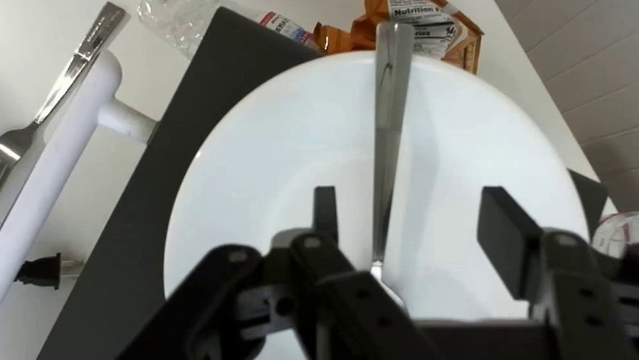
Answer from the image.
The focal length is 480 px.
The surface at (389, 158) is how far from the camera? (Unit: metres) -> around 0.195 metres
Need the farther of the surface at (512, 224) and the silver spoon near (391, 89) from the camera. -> the silver spoon near (391, 89)
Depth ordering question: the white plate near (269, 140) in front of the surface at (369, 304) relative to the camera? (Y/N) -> N
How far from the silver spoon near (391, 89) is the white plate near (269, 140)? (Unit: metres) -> around 0.054 metres
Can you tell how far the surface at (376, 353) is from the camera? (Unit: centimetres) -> around 7.9 centimetres
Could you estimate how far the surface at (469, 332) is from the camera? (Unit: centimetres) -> around 9.5 centimetres
